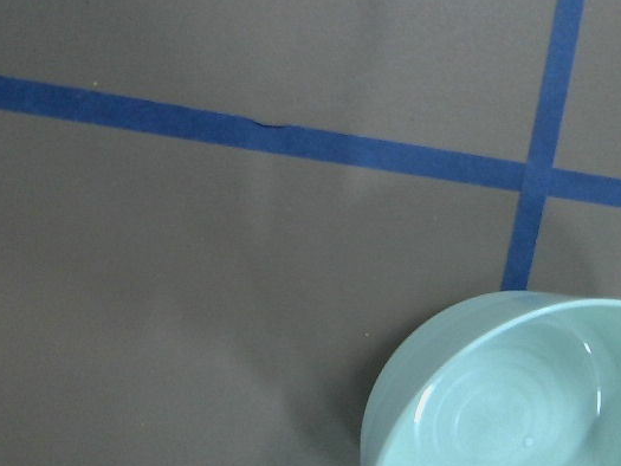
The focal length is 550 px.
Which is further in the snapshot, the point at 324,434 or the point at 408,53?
the point at 324,434

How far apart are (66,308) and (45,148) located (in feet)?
0.170

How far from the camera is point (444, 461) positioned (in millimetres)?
201

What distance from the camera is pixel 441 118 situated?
18.2 centimetres

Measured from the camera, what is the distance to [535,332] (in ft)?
0.638

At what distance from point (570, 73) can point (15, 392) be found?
215 mm

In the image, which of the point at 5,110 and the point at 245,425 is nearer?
the point at 5,110

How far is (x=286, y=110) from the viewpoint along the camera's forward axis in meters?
0.177

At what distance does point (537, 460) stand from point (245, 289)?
12.7 cm

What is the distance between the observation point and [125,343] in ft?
0.611

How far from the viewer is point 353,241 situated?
187 mm

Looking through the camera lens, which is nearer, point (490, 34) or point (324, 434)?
point (490, 34)

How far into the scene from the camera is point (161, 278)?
0.602 feet

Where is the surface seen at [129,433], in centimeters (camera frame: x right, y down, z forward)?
(-6.2, 6.9, 19.2)

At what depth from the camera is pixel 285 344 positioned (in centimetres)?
19.2

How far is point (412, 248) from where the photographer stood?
0.190 metres

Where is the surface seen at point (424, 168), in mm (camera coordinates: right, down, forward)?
(39, -22, 185)

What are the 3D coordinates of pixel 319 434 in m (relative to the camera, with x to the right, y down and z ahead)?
(0.003, 0.072, 0.199)

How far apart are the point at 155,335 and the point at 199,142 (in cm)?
6.6

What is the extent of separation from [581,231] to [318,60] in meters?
0.111

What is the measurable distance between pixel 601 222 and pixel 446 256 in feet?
0.192
